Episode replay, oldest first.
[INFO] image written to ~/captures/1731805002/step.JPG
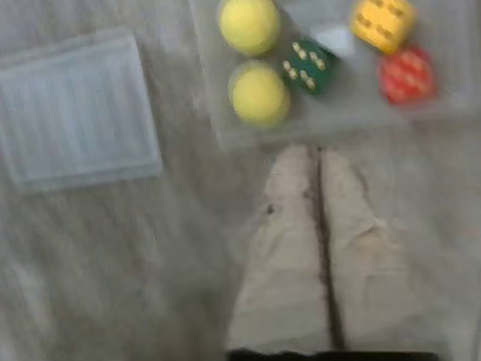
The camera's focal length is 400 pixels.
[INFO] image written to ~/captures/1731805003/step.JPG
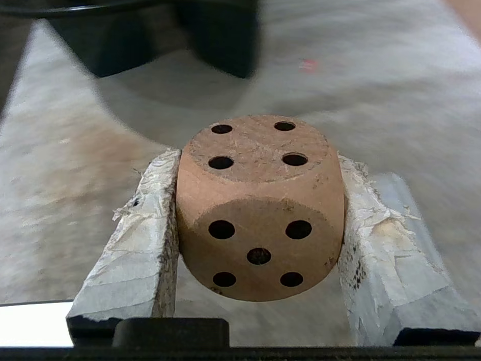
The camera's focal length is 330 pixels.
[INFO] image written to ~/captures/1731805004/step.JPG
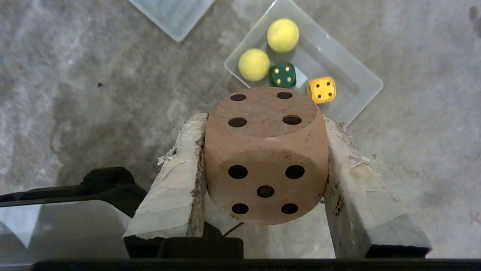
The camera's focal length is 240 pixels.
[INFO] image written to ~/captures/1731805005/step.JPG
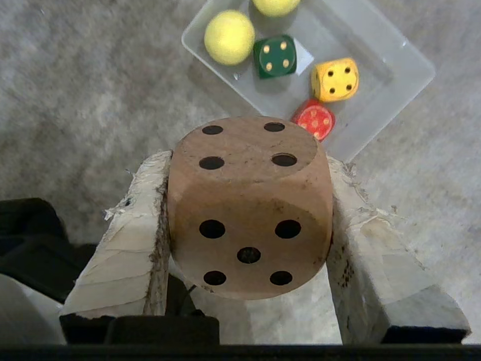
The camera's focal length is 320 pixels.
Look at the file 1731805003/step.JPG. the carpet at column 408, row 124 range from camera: 852 millimetres
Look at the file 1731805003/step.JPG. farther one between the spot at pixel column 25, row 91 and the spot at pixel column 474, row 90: the spot at pixel column 25, row 91
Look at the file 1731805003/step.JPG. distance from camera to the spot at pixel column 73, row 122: 982 millimetres
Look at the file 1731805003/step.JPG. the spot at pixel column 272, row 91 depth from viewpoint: 960 millimetres
